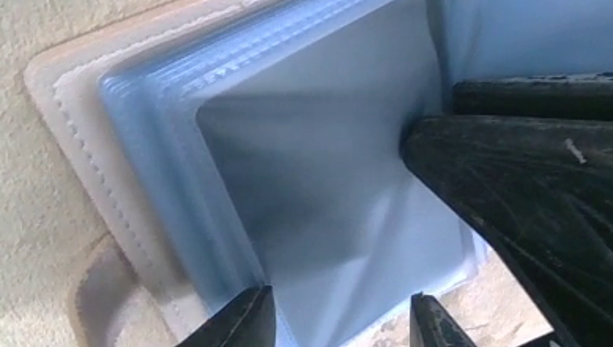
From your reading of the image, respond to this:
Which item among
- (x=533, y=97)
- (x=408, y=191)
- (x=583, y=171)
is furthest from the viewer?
(x=408, y=191)

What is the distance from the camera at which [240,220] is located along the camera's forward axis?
0.455 feet

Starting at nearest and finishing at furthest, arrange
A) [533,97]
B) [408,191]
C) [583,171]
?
[583,171] < [533,97] < [408,191]

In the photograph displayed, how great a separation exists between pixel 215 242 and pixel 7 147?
0.04 meters

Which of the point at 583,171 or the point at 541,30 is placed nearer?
the point at 583,171

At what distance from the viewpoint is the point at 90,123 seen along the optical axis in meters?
0.12

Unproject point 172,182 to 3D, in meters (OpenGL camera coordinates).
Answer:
(-0.024, -0.002, -0.129)

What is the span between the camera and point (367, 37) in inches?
5.07

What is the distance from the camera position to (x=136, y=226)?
0.468 ft

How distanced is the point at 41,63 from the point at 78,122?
1.3 cm

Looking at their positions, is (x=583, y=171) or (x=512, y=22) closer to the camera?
(x=583, y=171)

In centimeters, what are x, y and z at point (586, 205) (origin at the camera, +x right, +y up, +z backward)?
(4.9, -0.6, -11.4)

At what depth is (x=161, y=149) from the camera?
0.12m

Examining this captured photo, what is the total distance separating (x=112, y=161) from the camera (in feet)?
0.43

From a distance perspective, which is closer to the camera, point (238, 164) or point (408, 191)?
point (238, 164)

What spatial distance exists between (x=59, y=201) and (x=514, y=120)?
8.8 centimetres

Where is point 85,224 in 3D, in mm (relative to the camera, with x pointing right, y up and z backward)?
(-43, -10, -140)

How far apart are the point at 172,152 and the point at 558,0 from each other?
0.08 m

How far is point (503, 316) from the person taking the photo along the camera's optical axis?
0.764ft

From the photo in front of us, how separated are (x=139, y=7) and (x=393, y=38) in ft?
0.15

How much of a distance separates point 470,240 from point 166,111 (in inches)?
3.67

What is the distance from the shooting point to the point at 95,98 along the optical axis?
12.1cm

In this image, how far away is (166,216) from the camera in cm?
13.4
